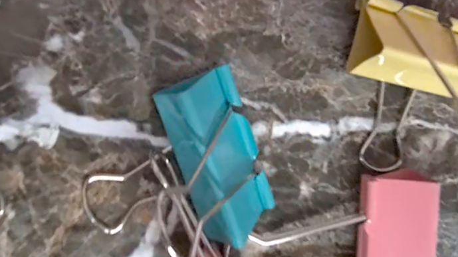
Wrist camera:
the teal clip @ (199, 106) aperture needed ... 3 cm.
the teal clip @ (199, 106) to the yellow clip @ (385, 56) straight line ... 6 cm.
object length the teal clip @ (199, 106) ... 5 cm.
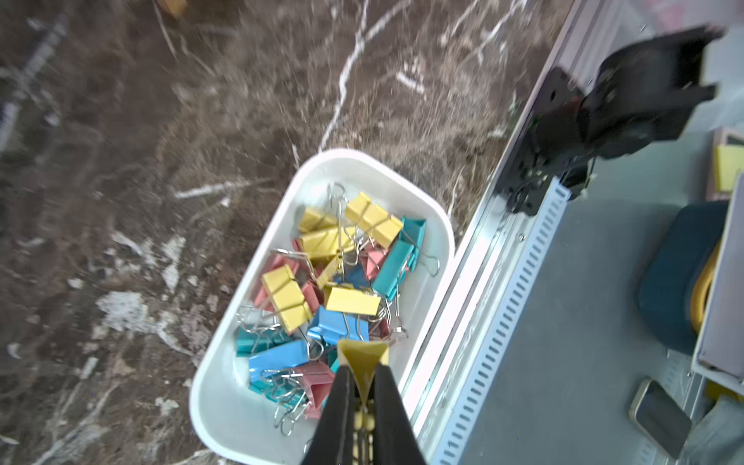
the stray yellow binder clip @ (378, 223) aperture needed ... 3 cm.
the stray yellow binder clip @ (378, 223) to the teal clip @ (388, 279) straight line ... 5 cm.
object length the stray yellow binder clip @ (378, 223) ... 5 cm.
